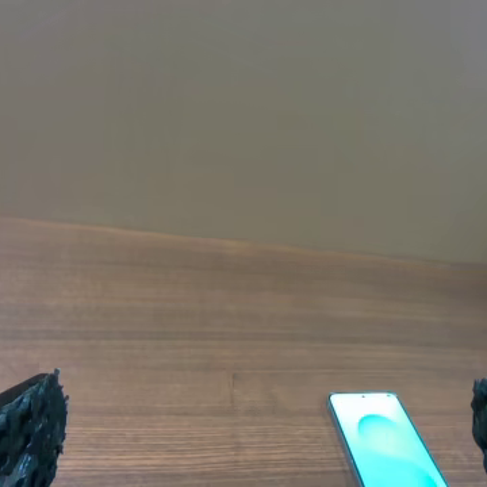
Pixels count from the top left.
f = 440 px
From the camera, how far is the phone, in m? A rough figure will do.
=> 0.35 metres
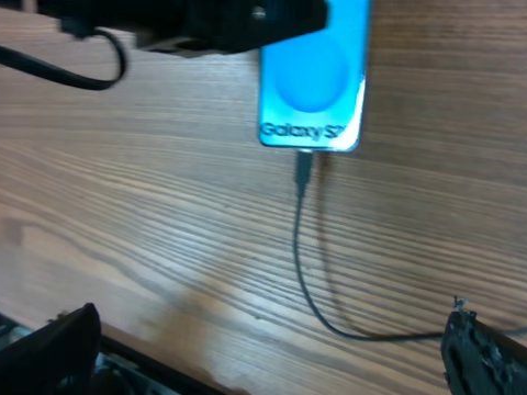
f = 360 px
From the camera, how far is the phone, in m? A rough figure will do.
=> 0.24 metres
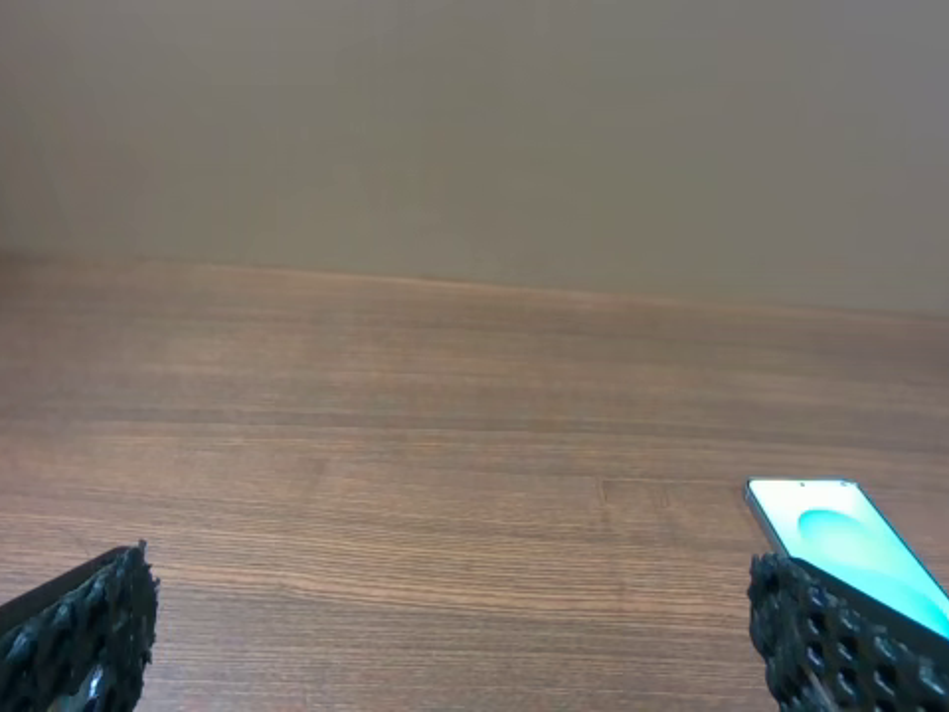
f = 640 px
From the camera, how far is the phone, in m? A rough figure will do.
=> 0.35 metres
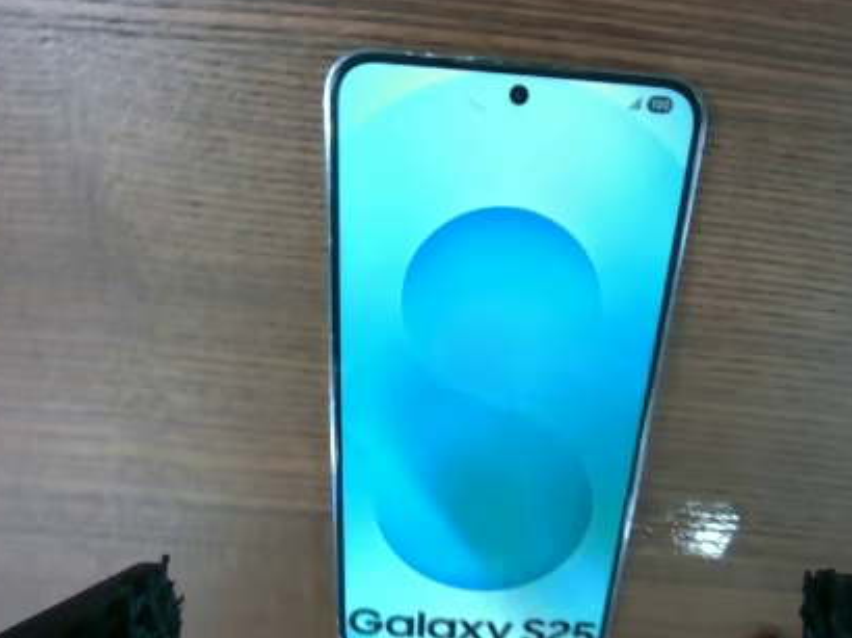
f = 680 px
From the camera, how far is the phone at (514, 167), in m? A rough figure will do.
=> 0.13 metres
